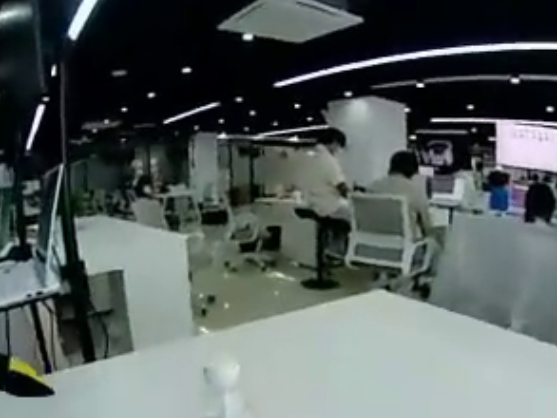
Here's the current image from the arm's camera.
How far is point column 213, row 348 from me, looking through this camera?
It's roughly 77.8 centimeters from the lens.
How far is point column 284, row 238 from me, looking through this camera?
It's roughly 476.0 centimeters from the lens.
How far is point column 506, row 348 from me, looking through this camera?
It's roughly 74.7 centimeters from the lens.
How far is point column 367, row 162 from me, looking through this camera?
It's roughly 533.5 centimeters from the lens.
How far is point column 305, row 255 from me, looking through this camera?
It's roughly 446.0 centimeters from the lens.
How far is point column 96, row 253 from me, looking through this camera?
It's roughly 215.0 centimeters from the lens.
